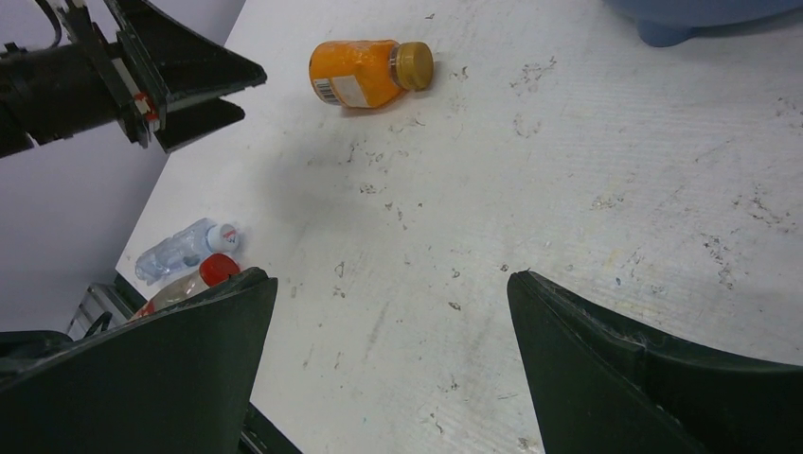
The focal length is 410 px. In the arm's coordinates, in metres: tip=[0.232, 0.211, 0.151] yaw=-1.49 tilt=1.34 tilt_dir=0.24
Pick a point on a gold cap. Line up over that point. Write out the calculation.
Gold cap: pixel (414, 54)
Spot straight below the gripper: (526, 333)
Gap right in the image ≈ -0.054 m
Gap up in the image ≈ 0.238 m
Image right, in the arm's axes = (cos(yaw), sin(yaw)) = (cos(-1.49), sin(-1.49)) = (0.081, -0.997)
Image up, in the arm's axes = (-sin(yaw), cos(yaw)) = (0.997, 0.081)
Move = gap right × image right + gap up × image up = -0.054 × (0.081, -0.997) + 0.238 × (0.997, 0.081) = (0.233, 0.073) m
Goal = tip + move = (0.232, 0.211) + (0.233, 0.073) = (0.465, 0.284) m
Distance to move = √(0.233² + 0.073²) = 0.244 m
Lined up to begin with (within 0.02 m)? 0.244 ≥ 0.02, so no
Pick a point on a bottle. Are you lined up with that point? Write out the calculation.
Bottle: pixel (364, 71)
Spot straight below the gripper: (526, 333)
Gap right in the image ≈ -0.102 m
Gap up in the image ≈ 0.238 m
Image right, in the arm's axes = (cos(yaw), sin(yaw)) = (cos(-1.49), sin(-1.49)) = (0.081, -0.997)
Image up, in the arm's axes = (-sin(yaw), cos(yaw)) = (0.997, 0.081)
Move = gap right × image right + gap up × image up = -0.102 × (0.081, -0.997) + 0.238 × (0.997, 0.081) = (0.229, 0.121) m
Goal = tip + move = (0.232, 0.211) + (0.229, 0.121) = (0.461, 0.332) m
Distance to move = √(0.229² + 0.121²) = 0.259 m
Lined up (within 0.02 m)? 0.259 ≥ 0.02, so no
